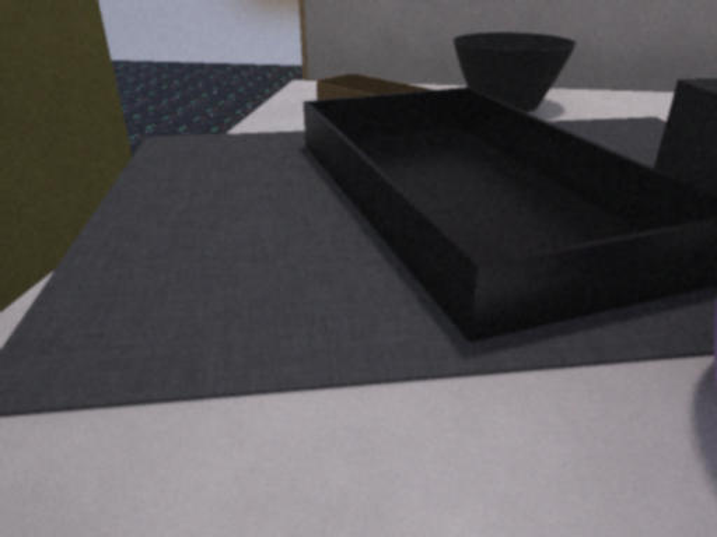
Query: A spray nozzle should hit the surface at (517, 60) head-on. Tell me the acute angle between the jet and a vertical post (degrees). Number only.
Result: 71
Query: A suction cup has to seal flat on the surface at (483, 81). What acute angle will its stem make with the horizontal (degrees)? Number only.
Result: 24
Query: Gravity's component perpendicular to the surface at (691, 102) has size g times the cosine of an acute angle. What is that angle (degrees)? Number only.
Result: 90
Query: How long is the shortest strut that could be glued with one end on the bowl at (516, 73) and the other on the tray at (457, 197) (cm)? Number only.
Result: 6
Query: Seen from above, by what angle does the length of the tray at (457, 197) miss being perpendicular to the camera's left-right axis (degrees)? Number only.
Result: 19
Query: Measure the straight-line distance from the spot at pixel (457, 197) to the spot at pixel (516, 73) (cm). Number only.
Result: 25
